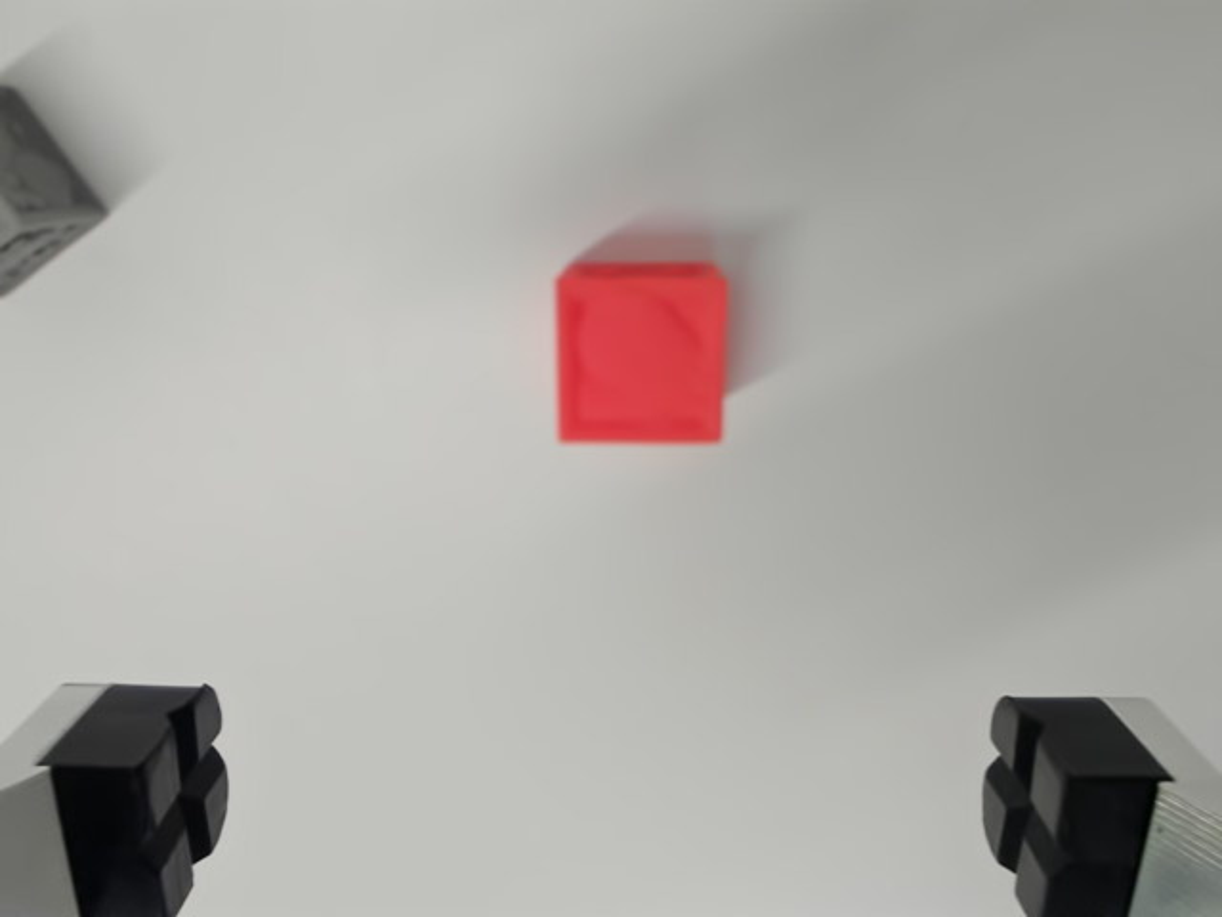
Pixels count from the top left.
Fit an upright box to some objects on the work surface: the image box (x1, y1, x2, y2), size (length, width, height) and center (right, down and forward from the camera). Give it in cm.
red cube: [558, 264, 727, 443]; [5.5, 5.2, 4.8]; [1.1, -3.9, 33.1] cm

